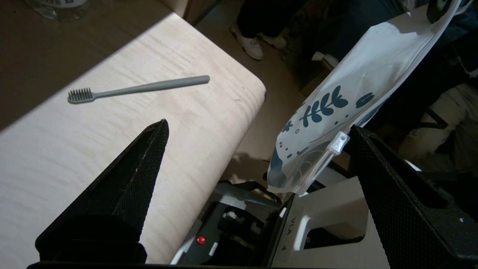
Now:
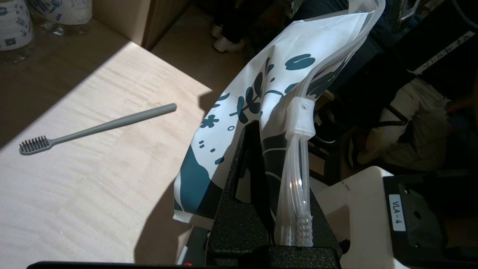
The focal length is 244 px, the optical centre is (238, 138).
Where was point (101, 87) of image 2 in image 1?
[142, 52]
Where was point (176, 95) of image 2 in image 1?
[210, 68]
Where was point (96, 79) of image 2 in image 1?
[138, 44]
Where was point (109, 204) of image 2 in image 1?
hidden
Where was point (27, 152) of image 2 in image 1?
[73, 101]
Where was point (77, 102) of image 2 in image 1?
[119, 63]
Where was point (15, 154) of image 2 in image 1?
[63, 101]
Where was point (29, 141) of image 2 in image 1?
[76, 91]
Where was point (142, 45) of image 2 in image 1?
[183, 17]
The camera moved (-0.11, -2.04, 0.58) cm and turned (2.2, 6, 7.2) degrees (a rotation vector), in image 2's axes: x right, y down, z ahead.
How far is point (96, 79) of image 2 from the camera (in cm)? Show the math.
In image 1: (138, 44)
Lens distortion: small
Without the rotation = (138, 44) rotated by (-2.2, -6, -7.2) degrees = (97, 65)
Parallax in y = 65 - 79 = -14 px
Pixels from centre = 65 - 138 = -73 px
Depth = (focal length · move down - pixels from centre · move ahead) / parallax = (244 · (-2.04) - (-73) · 0.58) / (-14) = (-497.76 - (-42.34)) / (-14) = -455.42 / (-14) = 32.5 cm
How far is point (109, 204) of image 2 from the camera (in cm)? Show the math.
In image 1: hidden, so can't triangulate
Depth ≈ 25.5 cm
